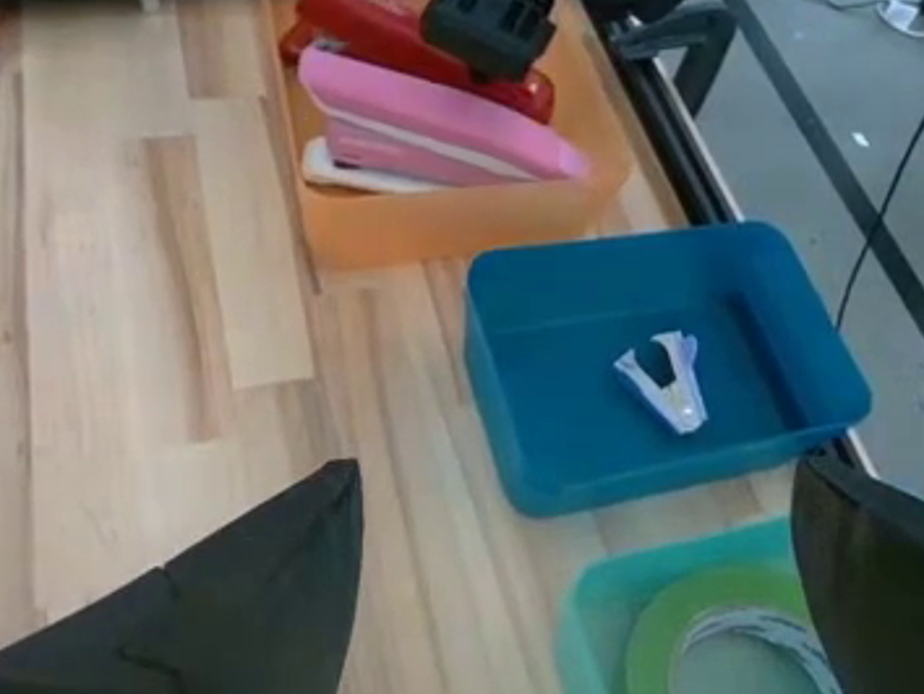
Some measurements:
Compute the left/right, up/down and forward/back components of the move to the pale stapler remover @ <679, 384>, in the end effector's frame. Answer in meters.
Right 0.083 meters, down 0.124 meters, forward 0.331 meters.
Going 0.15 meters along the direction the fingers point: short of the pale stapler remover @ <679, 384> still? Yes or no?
Yes.
